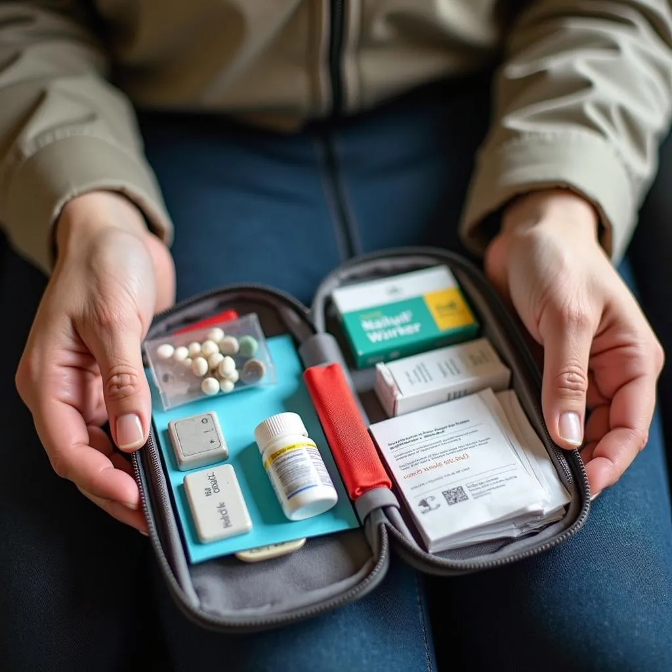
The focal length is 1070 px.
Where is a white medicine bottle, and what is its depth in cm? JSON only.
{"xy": [294, 466], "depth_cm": 53.3}
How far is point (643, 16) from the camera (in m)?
0.687
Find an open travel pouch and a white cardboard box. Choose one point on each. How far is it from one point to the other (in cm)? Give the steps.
Open travel pouch: at (375, 506), depth ≈ 52.9 cm
White cardboard box: at (439, 377), depth ≈ 58.7 cm
Gap across the image ≈ 7.2 cm
Depth gap = 58.7 - 52.9 = 5.8 cm
Straight-line distance = √(gap across the image² + depth gap²) = √(7.2² + 5.8²) = 9.2 cm
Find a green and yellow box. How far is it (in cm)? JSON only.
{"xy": [403, 315], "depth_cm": 61.6}
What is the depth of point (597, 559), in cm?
54.4
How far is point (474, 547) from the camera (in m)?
0.533
